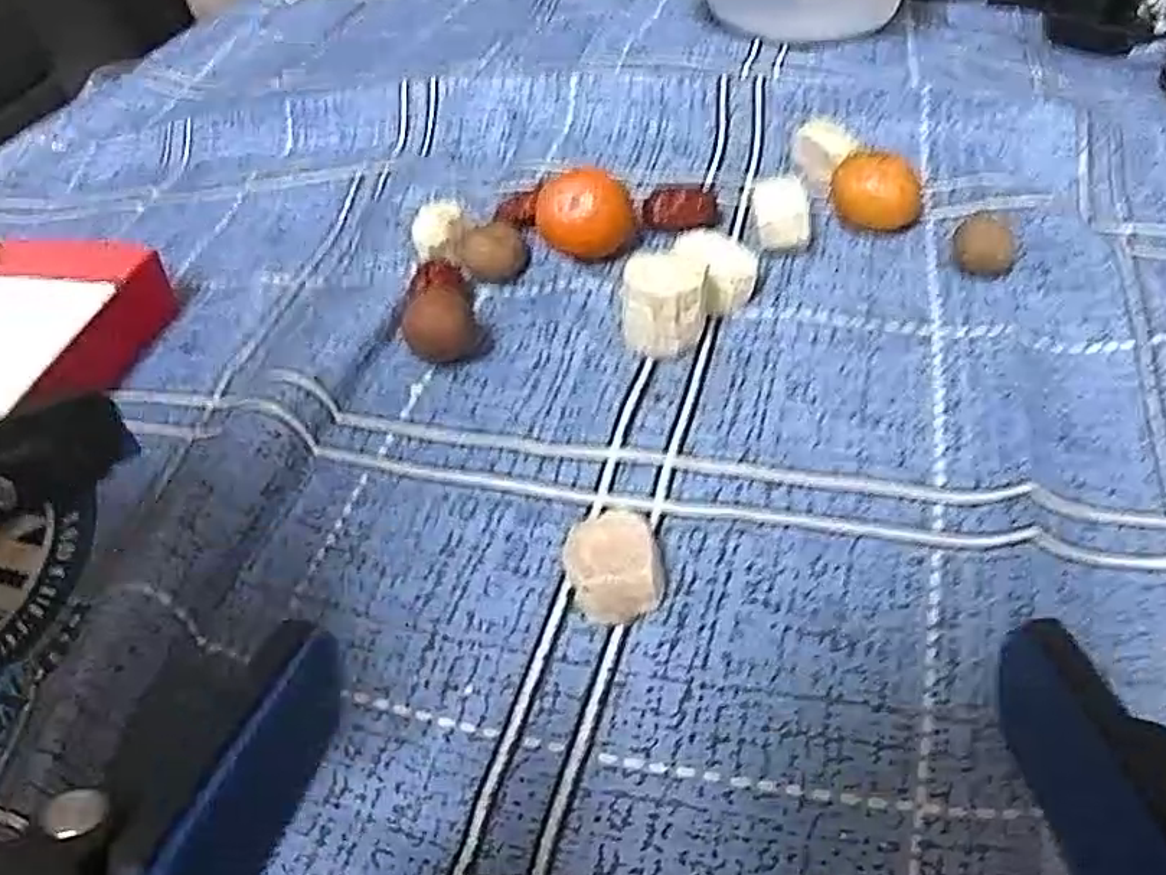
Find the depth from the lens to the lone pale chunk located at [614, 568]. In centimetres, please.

19 cm

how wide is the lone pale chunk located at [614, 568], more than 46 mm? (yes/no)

No

